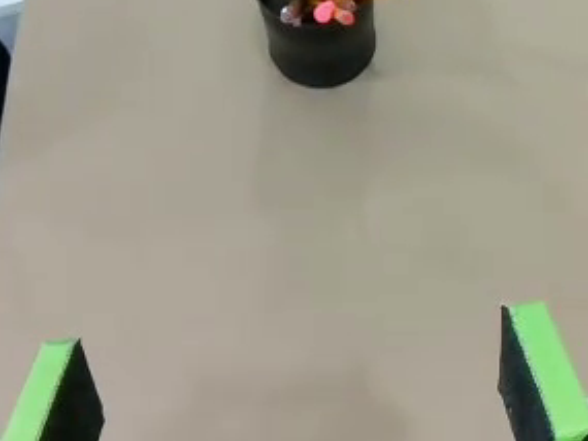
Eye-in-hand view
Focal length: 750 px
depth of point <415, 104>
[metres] 0.542 m from the camera.
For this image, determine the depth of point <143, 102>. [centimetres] The depth is 56.2 cm.
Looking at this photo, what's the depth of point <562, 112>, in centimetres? Roughly 52.9 cm from the viewpoint.
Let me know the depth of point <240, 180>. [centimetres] Estimated at 54.1 cm.
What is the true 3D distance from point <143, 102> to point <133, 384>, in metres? Approximately 0.213 m.
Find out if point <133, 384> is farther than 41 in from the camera no
